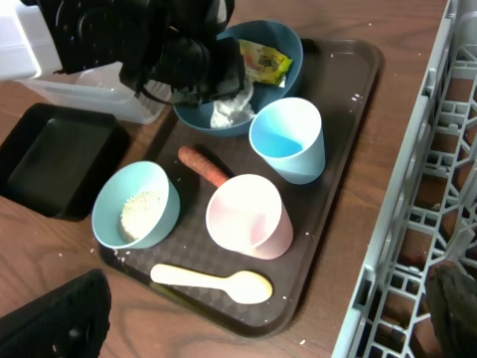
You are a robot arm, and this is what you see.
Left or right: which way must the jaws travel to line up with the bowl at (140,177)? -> left
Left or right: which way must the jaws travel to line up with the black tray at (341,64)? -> right
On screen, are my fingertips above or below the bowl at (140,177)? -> below
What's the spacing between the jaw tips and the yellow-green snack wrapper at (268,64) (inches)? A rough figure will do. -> 16 inches
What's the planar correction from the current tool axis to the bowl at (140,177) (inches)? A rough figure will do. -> left: 7 inches / down: 4 inches
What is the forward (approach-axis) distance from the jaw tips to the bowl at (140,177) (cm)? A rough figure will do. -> 33 centimeters
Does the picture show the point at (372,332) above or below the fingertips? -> below
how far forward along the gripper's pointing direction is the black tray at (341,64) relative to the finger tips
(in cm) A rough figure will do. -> 41 centimeters
